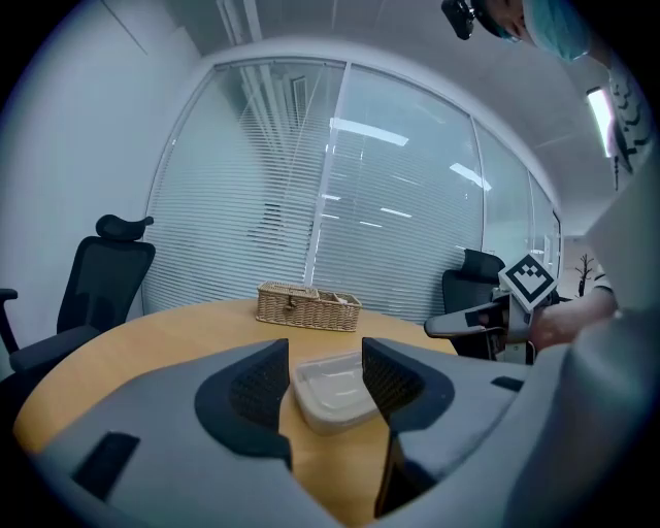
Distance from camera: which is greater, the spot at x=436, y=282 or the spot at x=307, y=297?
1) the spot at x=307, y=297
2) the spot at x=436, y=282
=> 2
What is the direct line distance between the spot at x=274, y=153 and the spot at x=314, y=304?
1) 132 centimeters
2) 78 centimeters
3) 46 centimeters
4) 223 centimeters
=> 2
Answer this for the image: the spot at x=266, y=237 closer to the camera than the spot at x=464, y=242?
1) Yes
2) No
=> 1
